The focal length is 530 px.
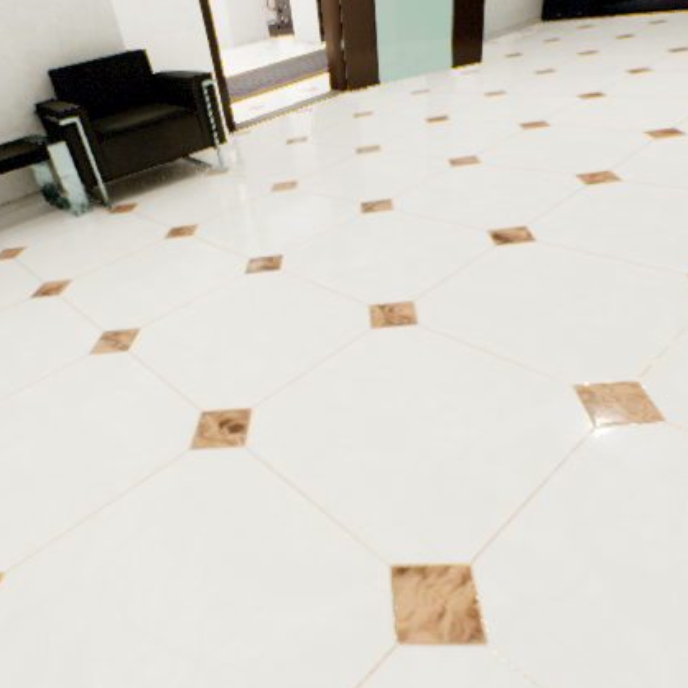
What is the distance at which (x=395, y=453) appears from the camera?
1.37 metres

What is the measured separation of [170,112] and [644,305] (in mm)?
2967

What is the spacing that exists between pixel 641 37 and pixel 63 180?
5.57 metres

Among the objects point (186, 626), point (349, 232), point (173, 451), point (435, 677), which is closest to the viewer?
point (435, 677)

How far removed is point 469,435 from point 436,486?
192mm

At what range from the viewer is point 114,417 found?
1.59 meters

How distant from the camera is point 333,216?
2.74 meters

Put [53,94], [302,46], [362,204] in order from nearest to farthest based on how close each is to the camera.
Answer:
1. [362,204]
2. [53,94]
3. [302,46]

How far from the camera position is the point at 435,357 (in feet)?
5.52

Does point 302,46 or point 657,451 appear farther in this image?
point 302,46

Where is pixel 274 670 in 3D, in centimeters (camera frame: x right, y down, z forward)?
(-13, 61, 95)

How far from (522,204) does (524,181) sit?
12.0 inches

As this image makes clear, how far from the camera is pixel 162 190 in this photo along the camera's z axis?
3524mm

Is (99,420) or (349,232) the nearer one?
(99,420)

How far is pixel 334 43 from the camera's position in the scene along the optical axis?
527 cm

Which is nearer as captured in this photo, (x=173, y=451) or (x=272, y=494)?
(x=272, y=494)

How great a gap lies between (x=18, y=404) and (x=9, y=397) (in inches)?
2.9

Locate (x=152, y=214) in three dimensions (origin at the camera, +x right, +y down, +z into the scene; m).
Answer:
(-1.18, -0.79, 3.13)

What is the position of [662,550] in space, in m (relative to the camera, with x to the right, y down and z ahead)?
(0.62, 0.41, 1.10)

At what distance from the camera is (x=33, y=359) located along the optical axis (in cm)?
192

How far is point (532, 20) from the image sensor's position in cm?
731

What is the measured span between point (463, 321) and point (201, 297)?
1068 mm

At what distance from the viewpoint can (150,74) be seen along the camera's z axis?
12.1 feet
